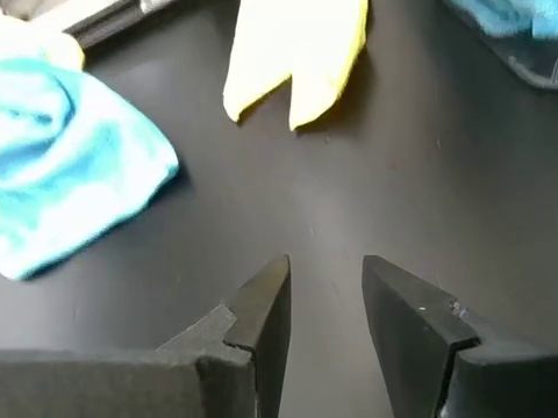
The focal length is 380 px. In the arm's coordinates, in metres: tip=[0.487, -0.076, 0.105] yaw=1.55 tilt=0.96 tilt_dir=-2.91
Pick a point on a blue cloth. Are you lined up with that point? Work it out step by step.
Blue cloth: pixel (62, 174)
Where the gripper would land if it went straight down: (387, 352)
Offset right in the picture ≈ -0.236 m
Offset up in the picture ≈ 0.147 m
Picture right, in the arm's axes = (cos(yaw), sin(yaw)) = (cos(1.55), sin(1.55)) = (0.021, 1.000)
Picture up, in the arm's axes = (-sin(yaw), cos(yaw)) = (-1.000, 0.021)
Move = offset right × picture right + offset up × picture up = -0.236 × (0.021, 1.000) + 0.147 × (-1.000, 0.021) = (-0.152, -0.233) m
Target = tip + move = (0.487, -0.076) + (-0.152, -0.233) = (0.335, -0.309) m
Length of the move = √((-0.152)² + (-0.233)²) = 0.278 m
Lined up (within 0.02 m)? 0.278 ≥ 0.02, so no
